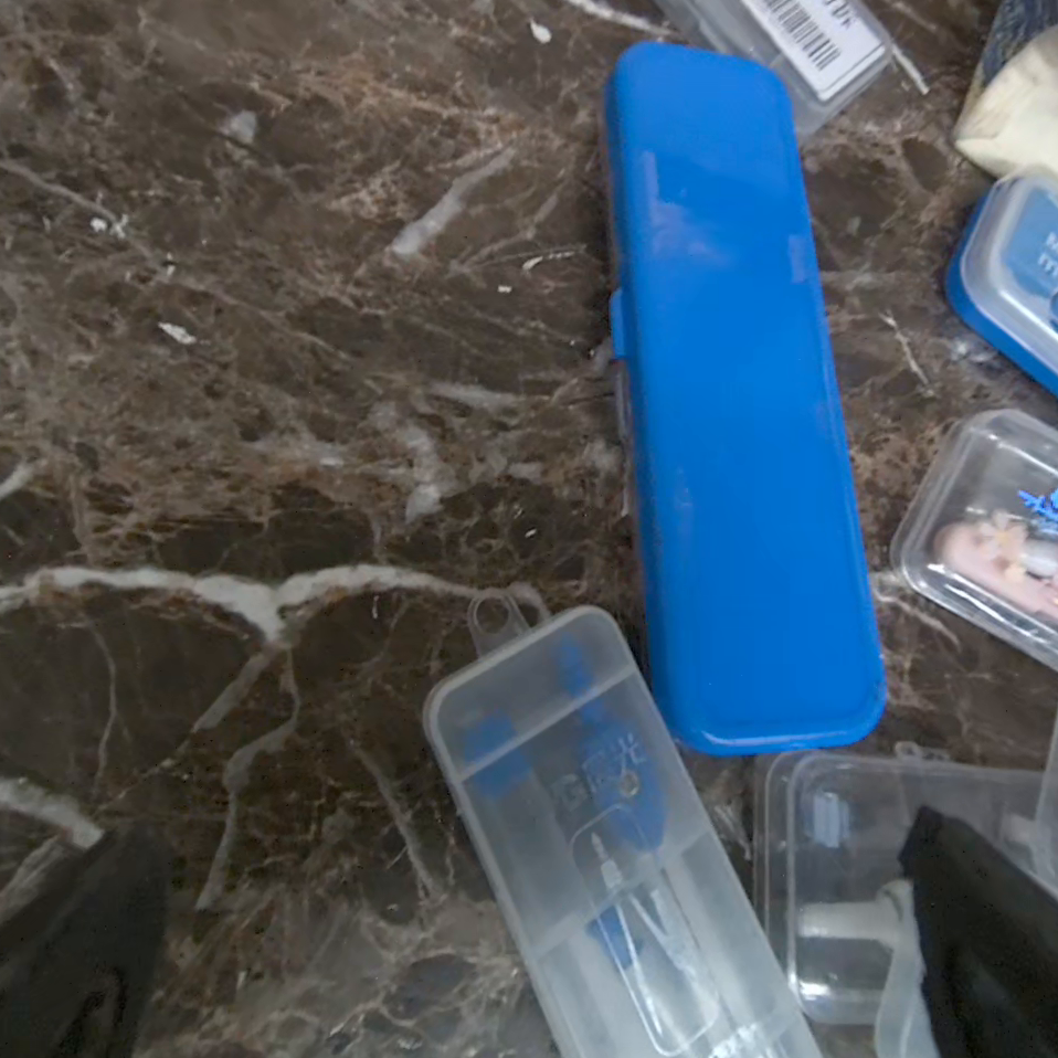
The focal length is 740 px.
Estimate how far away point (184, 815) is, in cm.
13.6
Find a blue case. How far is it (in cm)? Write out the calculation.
Position in the image: (732, 399)
Edge pixels: (700, 50), (775, 752)
Span in the image = sqrt((775 - 700)^2 + (752 - 50)^2) = 706 px
True span ≈ 15.8 cm
Depth = focal length * true span / span in the image = 740 * 15.8 / 706 = 16.6 cm
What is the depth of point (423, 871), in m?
0.14
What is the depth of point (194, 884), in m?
0.13
